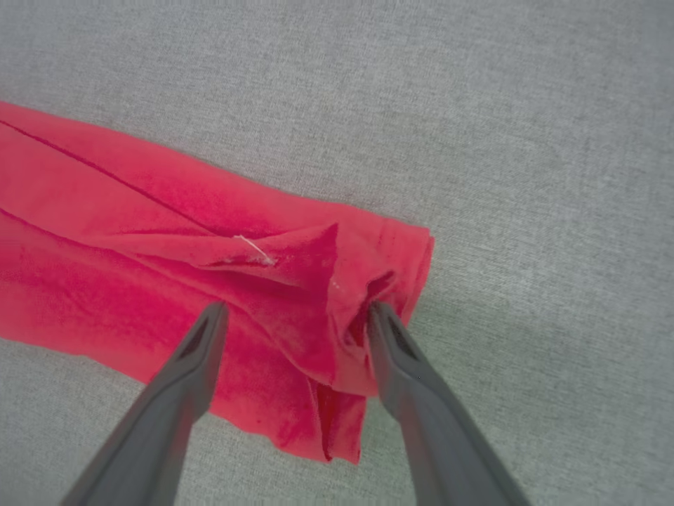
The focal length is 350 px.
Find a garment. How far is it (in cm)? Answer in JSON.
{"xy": [60, 234], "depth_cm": 16.8}
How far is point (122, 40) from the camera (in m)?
0.20
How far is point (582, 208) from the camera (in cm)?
14.5
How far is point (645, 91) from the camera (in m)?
0.15
